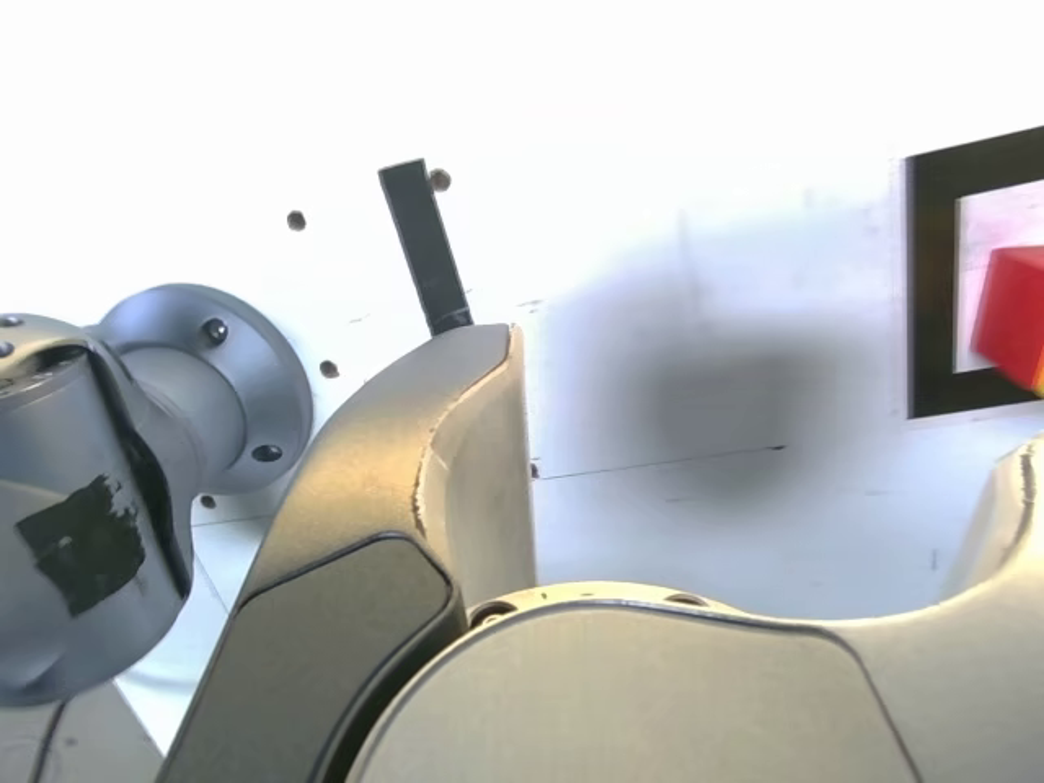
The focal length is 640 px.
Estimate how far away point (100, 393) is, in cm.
20.8
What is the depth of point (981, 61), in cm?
21.1
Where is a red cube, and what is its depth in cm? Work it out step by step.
Position in the image: (1012, 309)
Opposite edges: (1008, 248), (1008, 379)
Apparent size = 379 - 248 = 131 px
Physical size ≈ 4.7 cm
Distance from the camera = focal length · physical size / apparent size = 640 · 4.7 / 131 = 23.0 cm
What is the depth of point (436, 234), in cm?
26.0
